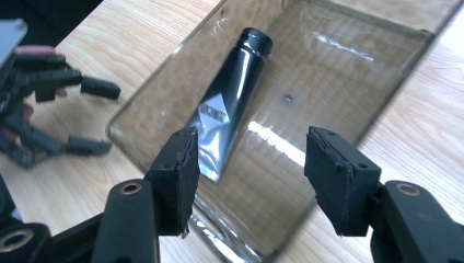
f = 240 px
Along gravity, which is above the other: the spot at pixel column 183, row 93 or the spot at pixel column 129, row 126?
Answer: The spot at pixel column 129, row 126
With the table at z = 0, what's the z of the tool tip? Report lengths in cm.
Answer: ~11.0 centimetres
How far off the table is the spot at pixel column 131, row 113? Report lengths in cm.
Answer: ~6.2 centimetres
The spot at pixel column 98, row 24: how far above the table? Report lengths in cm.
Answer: ~0.0 centimetres
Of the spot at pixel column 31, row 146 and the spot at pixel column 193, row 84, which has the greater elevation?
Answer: The spot at pixel column 31, row 146
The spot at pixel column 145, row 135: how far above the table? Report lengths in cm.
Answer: ~3.0 centimetres
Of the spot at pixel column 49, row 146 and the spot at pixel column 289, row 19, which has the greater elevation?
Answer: The spot at pixel column 49, row 146
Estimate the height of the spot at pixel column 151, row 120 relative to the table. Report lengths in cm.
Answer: ~3.6 centimetres
